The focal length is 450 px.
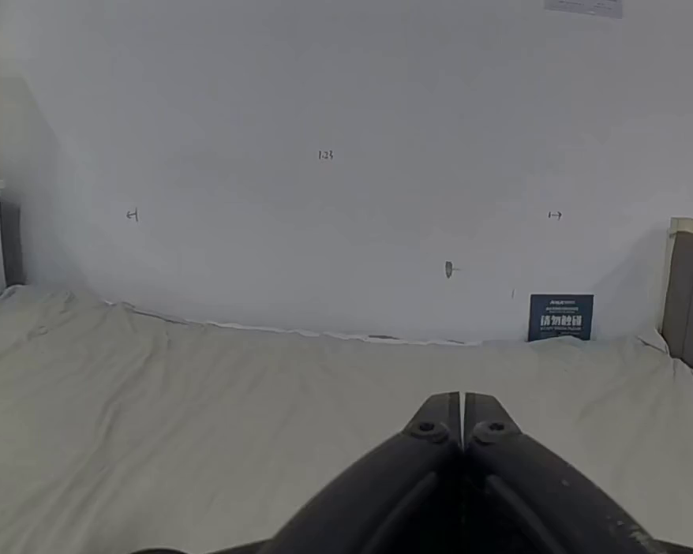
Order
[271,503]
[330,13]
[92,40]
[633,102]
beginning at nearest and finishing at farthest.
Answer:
[271,503]
[633,102]
[330,13]
[92,40]

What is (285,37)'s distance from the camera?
111.1 cm

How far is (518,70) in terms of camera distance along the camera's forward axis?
3.262ft

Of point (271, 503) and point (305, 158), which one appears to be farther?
point (305, 158)

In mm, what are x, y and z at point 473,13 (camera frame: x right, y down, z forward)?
(300, -681, 986)

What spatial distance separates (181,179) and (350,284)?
0.584 metres

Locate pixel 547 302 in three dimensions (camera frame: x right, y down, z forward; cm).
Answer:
(52.7, 8.0, 111.2)

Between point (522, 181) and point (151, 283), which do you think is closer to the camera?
point (522, 181)

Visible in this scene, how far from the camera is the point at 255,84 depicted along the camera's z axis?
115.9 centimetres

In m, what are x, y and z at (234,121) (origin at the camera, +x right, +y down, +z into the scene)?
(-0.327, -0.416, 1.195)

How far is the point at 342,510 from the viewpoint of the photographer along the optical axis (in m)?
0.071

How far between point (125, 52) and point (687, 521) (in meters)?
1.726

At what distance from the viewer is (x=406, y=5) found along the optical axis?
40.18 inches

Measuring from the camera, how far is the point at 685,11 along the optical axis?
828 millimetres

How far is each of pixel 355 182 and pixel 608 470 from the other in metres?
0.887

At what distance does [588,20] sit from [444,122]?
0.489 meters

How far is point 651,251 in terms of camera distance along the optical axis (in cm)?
101.3

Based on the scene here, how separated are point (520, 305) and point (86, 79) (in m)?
1.547

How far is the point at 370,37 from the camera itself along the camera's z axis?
106.2cm

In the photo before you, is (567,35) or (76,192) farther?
(76,192)

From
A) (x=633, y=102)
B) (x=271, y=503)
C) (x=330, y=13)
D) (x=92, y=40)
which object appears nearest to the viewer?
(x=271, y=503)

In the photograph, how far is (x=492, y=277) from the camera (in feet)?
3.711

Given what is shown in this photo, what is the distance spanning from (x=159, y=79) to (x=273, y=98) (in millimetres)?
397
